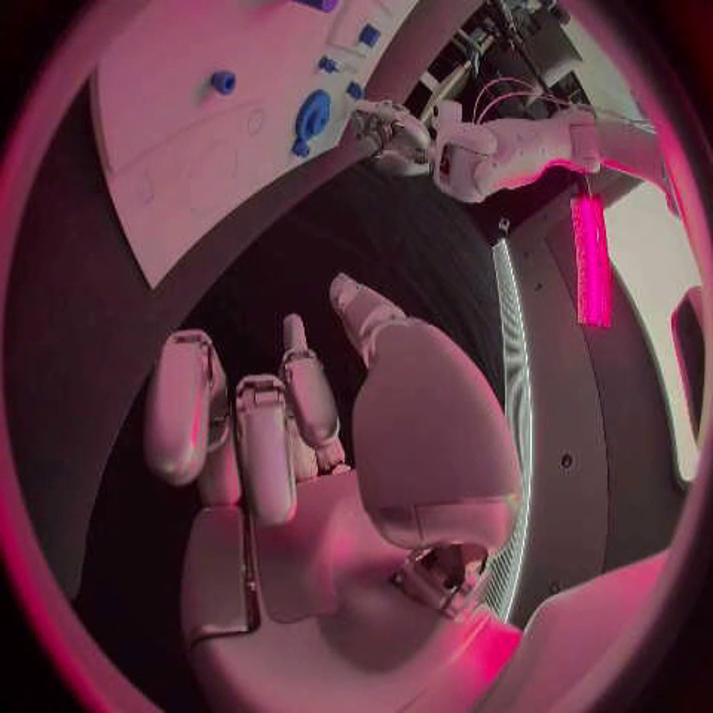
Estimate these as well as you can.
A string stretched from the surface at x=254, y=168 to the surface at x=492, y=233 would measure three hundred twenty-nine centimetres.
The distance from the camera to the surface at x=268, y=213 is thirty centimetres.
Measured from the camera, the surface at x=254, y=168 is eighteen centimetres away.
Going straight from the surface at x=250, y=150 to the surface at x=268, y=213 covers fifteen centimetres.
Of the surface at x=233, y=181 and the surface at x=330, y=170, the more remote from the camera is the surface at x=330, y=170.
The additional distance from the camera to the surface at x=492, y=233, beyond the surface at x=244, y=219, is two hundred five centimetres.
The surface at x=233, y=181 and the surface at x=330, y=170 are thirty-four centimetres apart.
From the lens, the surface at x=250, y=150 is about fifteen centimetres away.
